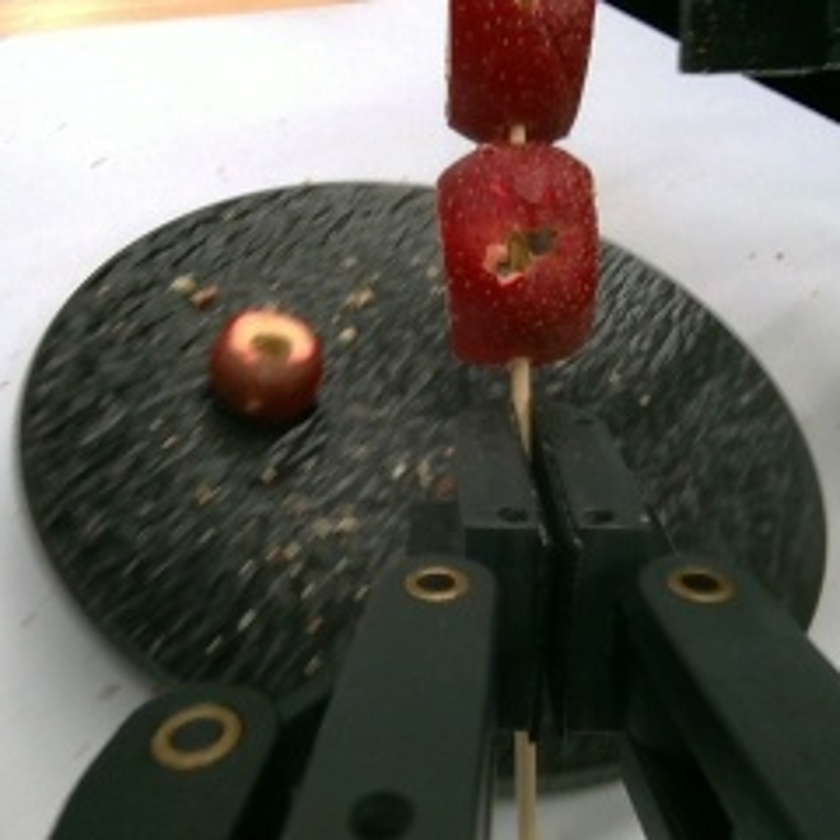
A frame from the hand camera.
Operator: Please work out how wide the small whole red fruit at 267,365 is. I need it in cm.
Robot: About 2.7 cm.
